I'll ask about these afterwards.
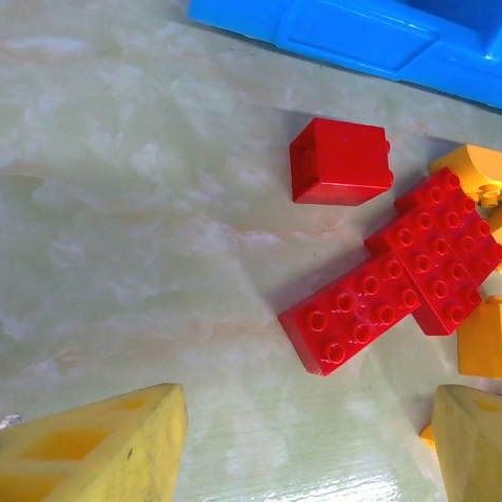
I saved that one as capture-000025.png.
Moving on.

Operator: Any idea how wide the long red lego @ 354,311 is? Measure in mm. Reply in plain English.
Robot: Measured across, the long red lego @ 354,311 comes to 33 mm.
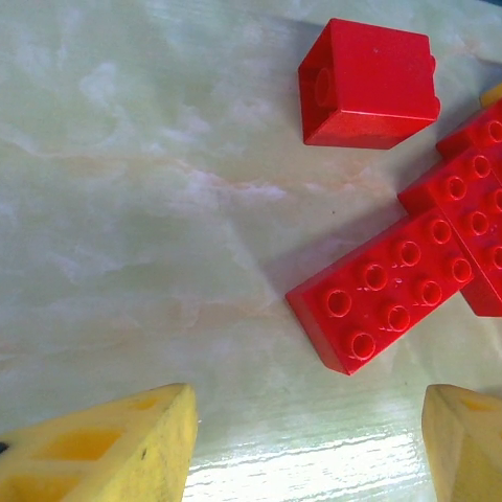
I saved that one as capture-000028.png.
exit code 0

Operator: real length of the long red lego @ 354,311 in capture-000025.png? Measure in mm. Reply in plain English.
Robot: Based on the photo, the length of the long red lego @ 354,311 in capture-000025.png is estimated at 66 mm.
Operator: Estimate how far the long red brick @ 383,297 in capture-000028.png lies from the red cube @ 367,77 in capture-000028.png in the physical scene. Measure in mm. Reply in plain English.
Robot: The distance separating the red cube @ 367,77 in capture-000028.png and the long red brick @ 383,297 in capture-000028.png is roughly 73 mm.
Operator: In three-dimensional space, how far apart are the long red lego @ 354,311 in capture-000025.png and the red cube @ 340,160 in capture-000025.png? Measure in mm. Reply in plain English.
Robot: Measured in 3D, the distance from the long red lego @ 354,311 in capture-000025.png to the red cube @ 340,160 in capture-000025.png is 70 mm.
